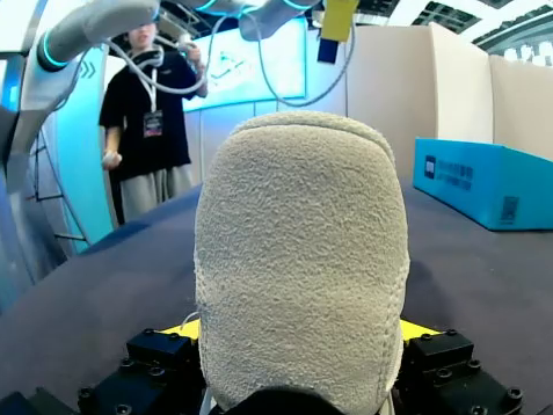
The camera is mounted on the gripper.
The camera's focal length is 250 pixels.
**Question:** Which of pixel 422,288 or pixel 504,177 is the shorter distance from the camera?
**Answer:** pixel 422,288

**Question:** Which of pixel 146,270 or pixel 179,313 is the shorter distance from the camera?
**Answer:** pixel 179,313

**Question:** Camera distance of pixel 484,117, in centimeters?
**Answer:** around 135 cm

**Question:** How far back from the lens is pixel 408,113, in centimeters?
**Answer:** around 145 cm

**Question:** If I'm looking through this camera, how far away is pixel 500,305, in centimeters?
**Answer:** around 13 cm

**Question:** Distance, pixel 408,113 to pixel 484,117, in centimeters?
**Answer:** around 75 cm

